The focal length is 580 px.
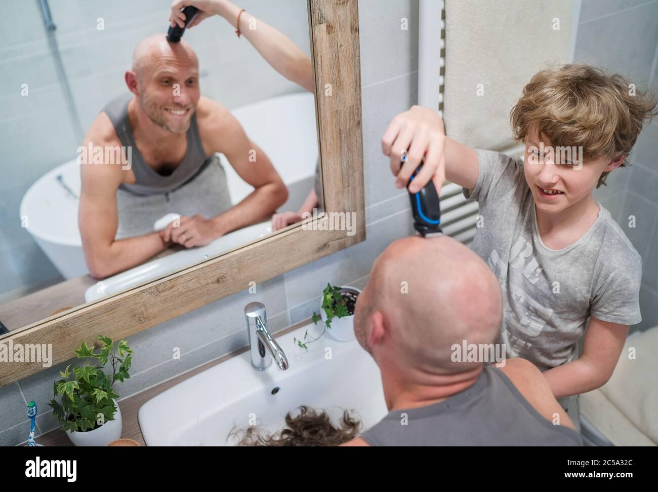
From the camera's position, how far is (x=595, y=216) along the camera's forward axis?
1116mm

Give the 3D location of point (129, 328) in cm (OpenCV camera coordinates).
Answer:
(-40, 16, 115)

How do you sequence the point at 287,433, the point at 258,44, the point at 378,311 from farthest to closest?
the point at 287,433 → the point at 258,44 → the point at 378,311

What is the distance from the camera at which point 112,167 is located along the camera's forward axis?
3.40 feet

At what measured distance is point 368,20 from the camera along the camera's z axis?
1.14 m

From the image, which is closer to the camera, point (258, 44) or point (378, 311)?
point (378, 311)

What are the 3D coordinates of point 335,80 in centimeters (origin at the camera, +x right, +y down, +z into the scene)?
(1, -33, 114)

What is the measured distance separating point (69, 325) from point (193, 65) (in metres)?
0.53

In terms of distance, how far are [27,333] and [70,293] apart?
0.32 ft

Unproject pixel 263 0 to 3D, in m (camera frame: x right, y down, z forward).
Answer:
(-0.12, -0.44, 1.04)

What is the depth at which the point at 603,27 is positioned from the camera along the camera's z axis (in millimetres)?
1583

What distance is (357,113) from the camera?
1203 mm

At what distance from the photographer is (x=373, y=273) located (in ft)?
2.72

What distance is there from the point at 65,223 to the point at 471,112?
91 centimetres

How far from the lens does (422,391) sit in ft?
2.72

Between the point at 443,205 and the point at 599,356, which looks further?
the point at 443,205

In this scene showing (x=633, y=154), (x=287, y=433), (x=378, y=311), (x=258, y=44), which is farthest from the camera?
(x=633, y=154)

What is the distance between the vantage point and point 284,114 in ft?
3.71

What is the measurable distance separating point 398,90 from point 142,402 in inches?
34.5

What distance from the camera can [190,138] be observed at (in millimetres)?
1101

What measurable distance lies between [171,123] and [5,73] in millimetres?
276

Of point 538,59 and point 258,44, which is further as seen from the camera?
point 538,59

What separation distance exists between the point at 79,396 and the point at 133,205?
1.22ft
